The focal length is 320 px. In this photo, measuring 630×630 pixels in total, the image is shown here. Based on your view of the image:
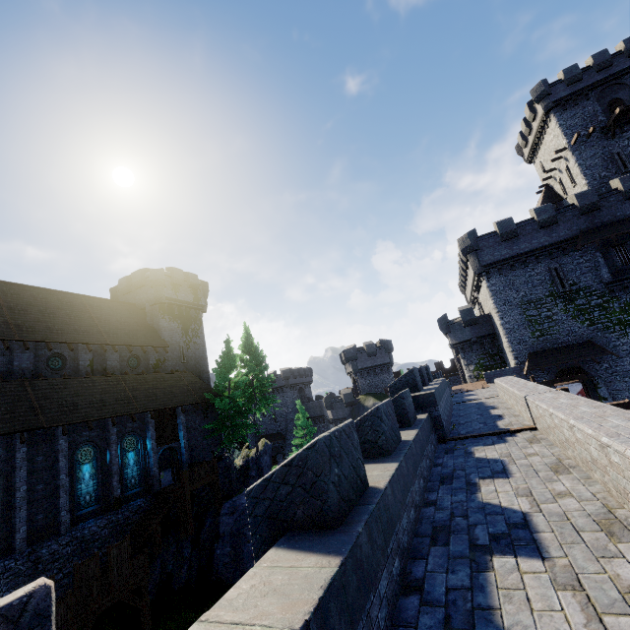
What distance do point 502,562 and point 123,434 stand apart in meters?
25.0

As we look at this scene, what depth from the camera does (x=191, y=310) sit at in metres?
36.4

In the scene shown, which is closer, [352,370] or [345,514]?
[345,514]

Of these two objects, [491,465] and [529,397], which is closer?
[491,465]

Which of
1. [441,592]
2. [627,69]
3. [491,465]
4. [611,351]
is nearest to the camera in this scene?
[441,592]

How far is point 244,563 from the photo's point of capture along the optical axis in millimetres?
23547

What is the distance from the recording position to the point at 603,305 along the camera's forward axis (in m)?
25.4

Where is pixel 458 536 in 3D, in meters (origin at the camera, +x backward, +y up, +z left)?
(-4.78, -3.37, -2.17)

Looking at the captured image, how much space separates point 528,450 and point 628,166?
37.3 metres

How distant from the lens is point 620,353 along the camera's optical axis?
80.6ft

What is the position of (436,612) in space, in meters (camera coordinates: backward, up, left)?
(-3.42, -3.23, -1.32)

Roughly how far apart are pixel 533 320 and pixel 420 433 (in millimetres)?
24945

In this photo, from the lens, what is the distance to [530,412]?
10.0 metres

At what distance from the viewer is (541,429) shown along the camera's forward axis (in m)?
9.13

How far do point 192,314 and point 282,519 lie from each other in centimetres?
3507

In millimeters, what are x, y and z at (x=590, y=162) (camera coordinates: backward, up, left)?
(-31609, 15261, -27609)

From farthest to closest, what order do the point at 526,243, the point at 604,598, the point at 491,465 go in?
1. the point at 526,243
2. the point at 491,465
3. the point at 604,598

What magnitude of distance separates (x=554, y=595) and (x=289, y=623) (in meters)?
3.00

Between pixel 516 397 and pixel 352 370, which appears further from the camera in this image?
pixel 352 370

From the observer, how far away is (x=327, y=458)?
3.77 metres

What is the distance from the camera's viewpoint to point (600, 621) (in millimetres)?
2920

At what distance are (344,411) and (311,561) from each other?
4195 cm

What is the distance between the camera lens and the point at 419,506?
600 cm
